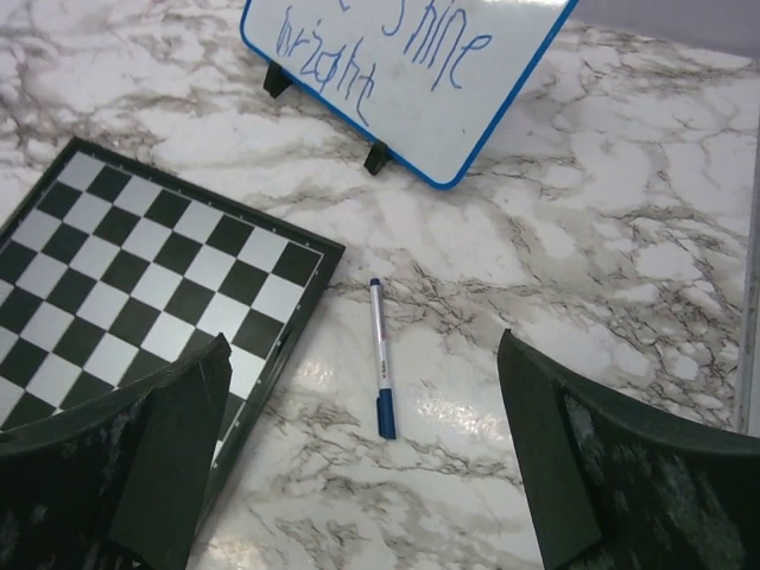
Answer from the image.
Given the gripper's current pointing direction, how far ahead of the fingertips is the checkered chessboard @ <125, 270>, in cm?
20.7
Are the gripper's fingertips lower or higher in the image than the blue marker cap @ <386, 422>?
higher
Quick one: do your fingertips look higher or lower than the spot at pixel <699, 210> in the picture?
lower
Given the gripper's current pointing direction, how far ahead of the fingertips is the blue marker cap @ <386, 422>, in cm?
8.2
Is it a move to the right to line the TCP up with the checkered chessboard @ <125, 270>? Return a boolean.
false
